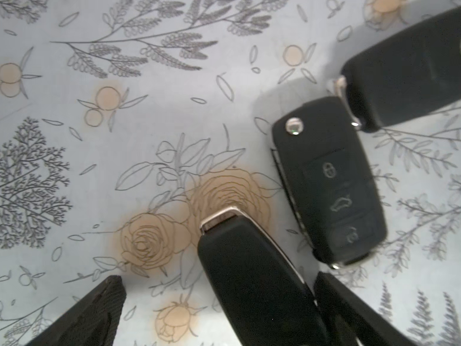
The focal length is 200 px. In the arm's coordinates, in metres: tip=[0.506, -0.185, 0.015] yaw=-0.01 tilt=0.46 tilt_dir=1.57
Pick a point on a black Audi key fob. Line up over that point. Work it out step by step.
Black Audi key fob: at (264, 295)
Where the gripper would land: (215, 282)
Offset right in the image ~ 0.020 m
Offset up in the image ~ 0.003 m
Image right, in the arm's axes = (cos(yaw), sin(yaw)) = (cos(-0.01), sin(-0.01)) = (1.000, -0.010)
Image up, in the arm's axes = (-sin(yaw), cos(yaw)) = (0.010, 1.000)
Move = offset right * image right + offset up * image up = 0.020 * (1.000, -0.010) + 0.003 * (0.010, 1.000) = (0.020, 0.003) m
Target = tip + move = (0.506, -0.185) + (0.020, 0.003) = (0.526, -0.182) m
Length of the move = sqrt(0.020**2 + 0.003**2) = 0.02022 m
Lined up already (within 0.02 m)? 0.02022 >= 0.02, so no
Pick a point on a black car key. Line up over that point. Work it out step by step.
Black car key: at (320, 157)
Where the gripper would land: (215, 282)
Offset right in the image ~ 0.042 m
Offset up in the image ~ 0.054 m
Image right, in the arm's axes = (cos(yaw), sin(yaw)) = (cos(-0.01), sin(-0.01)) = (1.000, -0.010)
Image up, in the arm's axes = (-sin(yaw), cos(yaw)) = (0.010, 1.000)
Move = offset right * image right + offset up * image up = 0.042 * (1.000, -0.010) + 0.054 * (0.010, 1.000) = (0.043, 0.054) m
Target = tip + move = (0.506, -0.185) + (0.043, 0.054) = (0.549, -0.131) m
Length of the move = sqrt(0.043**2 + 0.054**2) = 0.069 m
Lined up already (within 0.02 m)? 0.069 >= 0.02, so no
